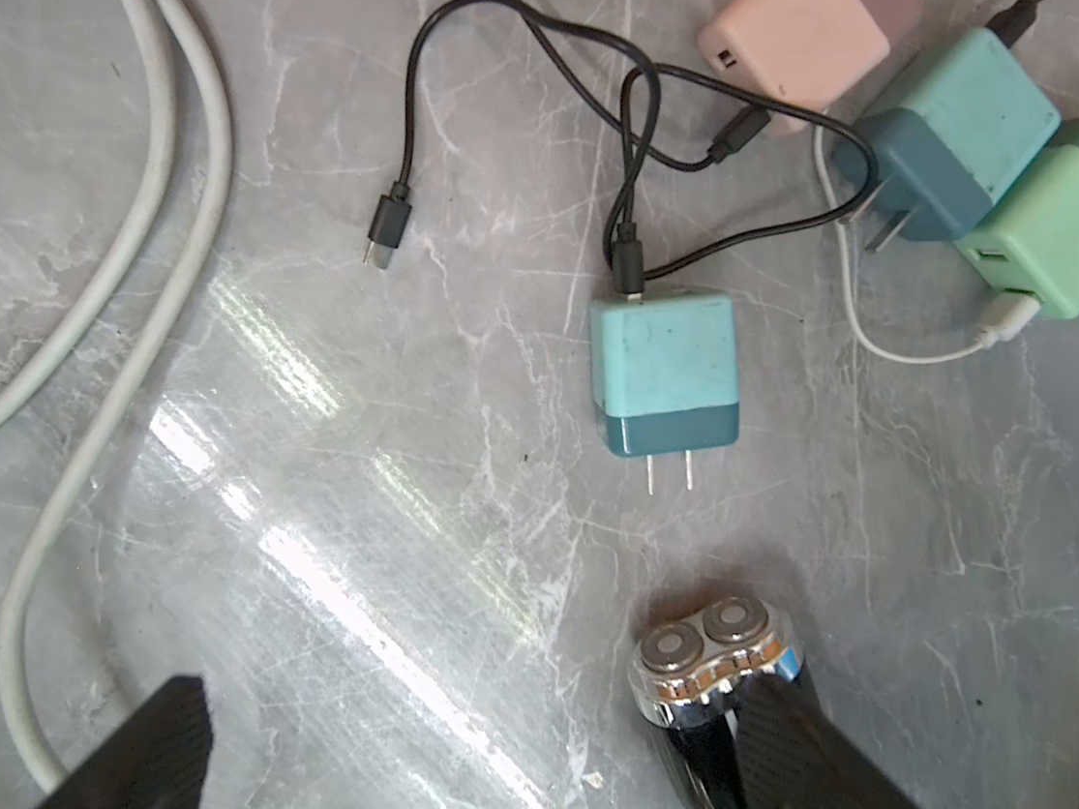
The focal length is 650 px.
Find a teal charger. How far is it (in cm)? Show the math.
Location: (665, 345)
Opposite edges: (658, 293), (672, 452)
Size in the image = sqrt((672 - 658)**2 + (452 - 293)**2) = 160 px
True size ~ 4.6 cm
Depth = focal length * true size / size in the image = 650 * 4.6 / 160 = 18.7 cm
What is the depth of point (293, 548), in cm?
22.5
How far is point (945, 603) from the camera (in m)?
0.239
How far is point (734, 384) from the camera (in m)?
0.198
